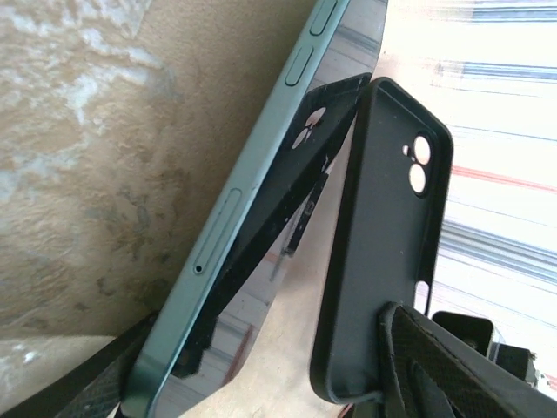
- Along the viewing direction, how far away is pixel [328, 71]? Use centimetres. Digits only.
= 12.5
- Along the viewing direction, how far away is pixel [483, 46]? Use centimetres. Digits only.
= 42.0
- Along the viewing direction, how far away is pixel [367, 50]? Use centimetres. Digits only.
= 14.2
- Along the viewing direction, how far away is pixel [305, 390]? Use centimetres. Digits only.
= 25.1
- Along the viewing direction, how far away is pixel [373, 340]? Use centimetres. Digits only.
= 15.6
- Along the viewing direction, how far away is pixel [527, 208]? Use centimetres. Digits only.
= 68.1
